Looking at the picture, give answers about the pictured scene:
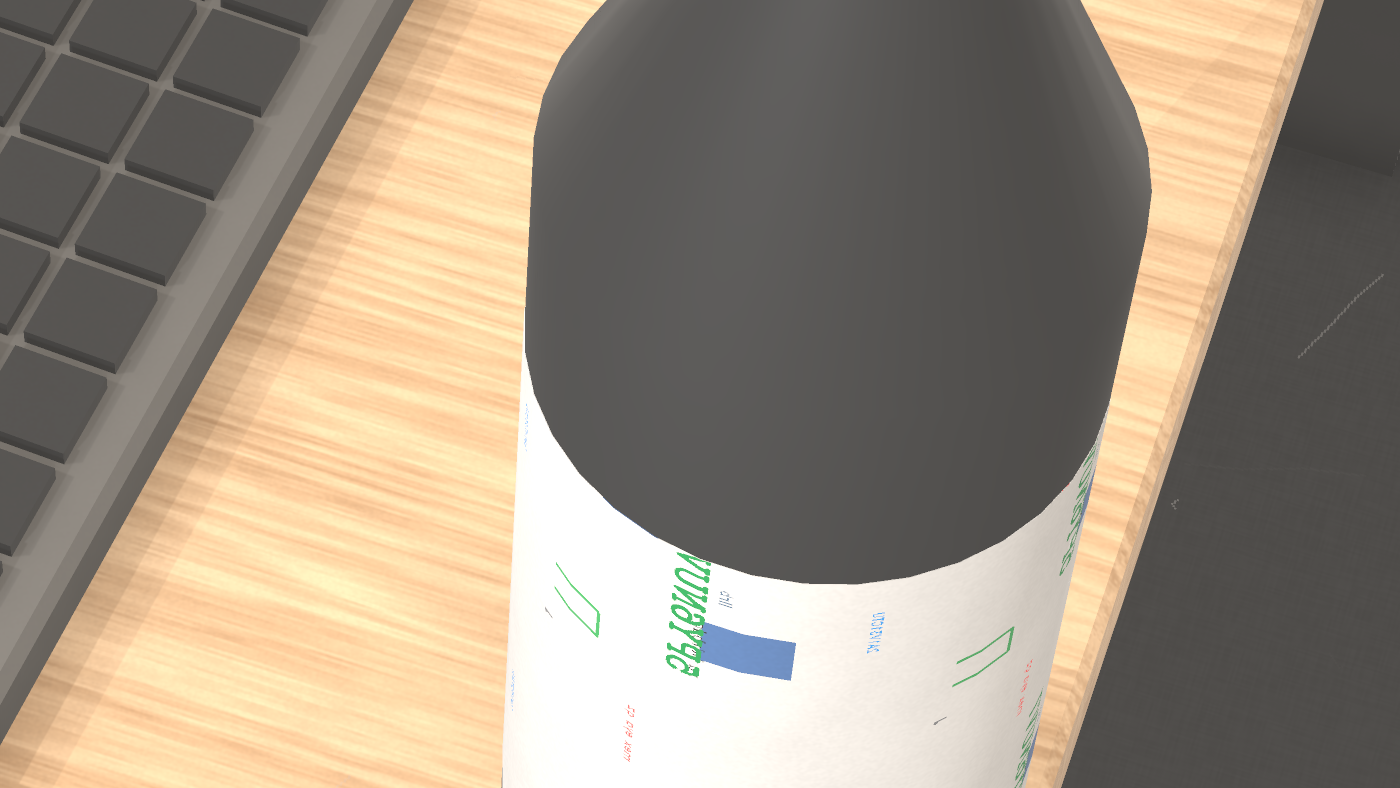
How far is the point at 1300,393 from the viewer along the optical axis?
1.65 meters

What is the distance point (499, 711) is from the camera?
2.533 feet

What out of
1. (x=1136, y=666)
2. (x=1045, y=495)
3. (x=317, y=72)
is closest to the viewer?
(x=1045, y=495)

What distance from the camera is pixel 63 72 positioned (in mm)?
819

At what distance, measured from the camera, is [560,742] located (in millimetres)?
671

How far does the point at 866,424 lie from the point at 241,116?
257mm

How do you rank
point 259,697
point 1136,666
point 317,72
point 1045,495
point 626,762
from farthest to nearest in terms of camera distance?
point 1136,666 → point 317,72 → point 259,697 → point 626,762 → point 1045,495

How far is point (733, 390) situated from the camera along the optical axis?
581 millimetres

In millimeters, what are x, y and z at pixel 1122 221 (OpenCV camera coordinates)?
(51, -21, 592)

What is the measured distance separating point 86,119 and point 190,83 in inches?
0.74

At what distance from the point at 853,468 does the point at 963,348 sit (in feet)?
0.07

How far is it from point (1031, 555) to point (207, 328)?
0.21 m

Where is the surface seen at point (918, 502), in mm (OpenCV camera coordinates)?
(27, 13, 598)

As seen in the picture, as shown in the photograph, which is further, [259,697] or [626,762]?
[259,697]

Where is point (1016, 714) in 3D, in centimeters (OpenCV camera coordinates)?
(4.3, 4.3, 66.5)

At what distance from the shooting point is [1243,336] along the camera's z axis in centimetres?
166.4

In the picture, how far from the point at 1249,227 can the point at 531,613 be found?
3.462 ft

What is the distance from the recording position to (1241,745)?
157.1 centimetres

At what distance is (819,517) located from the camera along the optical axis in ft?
1.96

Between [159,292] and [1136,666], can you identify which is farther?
[1136,666]

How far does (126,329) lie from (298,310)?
0.04 metres

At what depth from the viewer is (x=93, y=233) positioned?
800 millimetres

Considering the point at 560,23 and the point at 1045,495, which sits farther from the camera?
the point at 560,23
